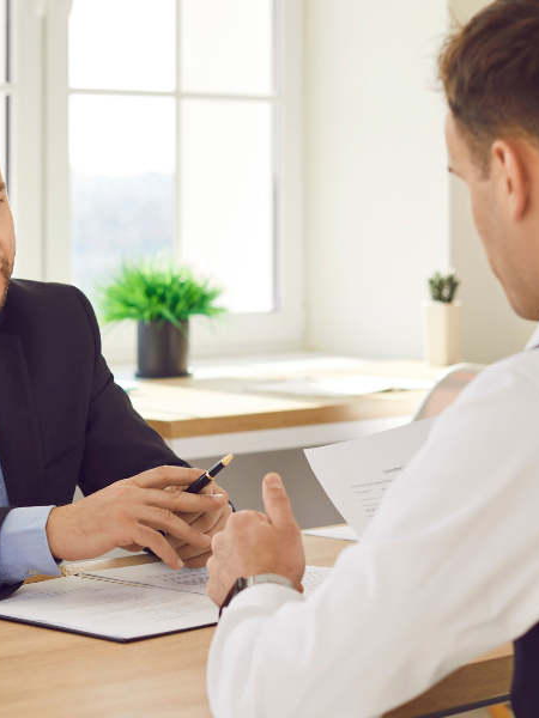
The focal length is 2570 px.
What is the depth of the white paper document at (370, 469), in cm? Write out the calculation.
Endpoints: (304, 452), (435, 419)
Actual size ≈ 12.9 cm
Size in the image = √((435 - 304)² + (452 - 419)²) = 135 px
Distance from the camera = focal length × actual size / size in the image = 2570 × 12.9 / 135 = 245.6 cm
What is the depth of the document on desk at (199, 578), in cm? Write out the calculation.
Endpoints: (76, 574), (322, 582)
Actual size ≈ 23.4 cm
Size in the image = √((322 - 76)² + (582 - 574)²) = 246 px
Distance from the camera = focal length × actual size / size in the image = 2570 × 23.4 / 246 = 244.5 cm
